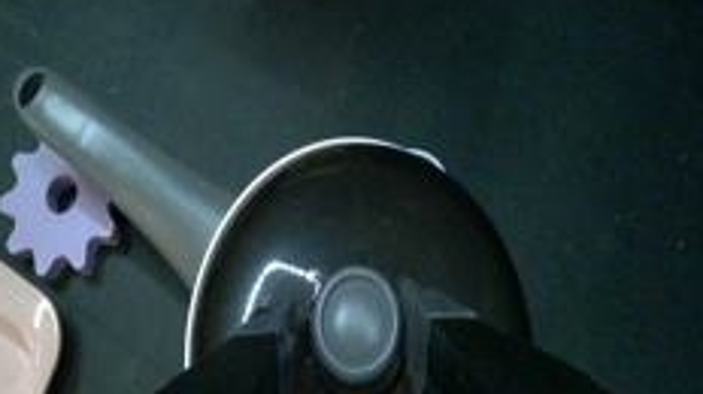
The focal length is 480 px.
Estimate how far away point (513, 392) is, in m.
0.084
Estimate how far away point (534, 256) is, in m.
0.192
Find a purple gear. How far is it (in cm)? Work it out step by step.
Pixel: (62, 219)
Opposite edges: (16, 189), (96, 254)
Size in the image = √((96 - 16)² + (254 - 189)²) = 103 px
Actual size ≈ 4.0 cm
Depth = focal length × actual size / size in the image = 480 × 4.0 / 103 = 18.6 cm
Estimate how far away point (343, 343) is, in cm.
12.6
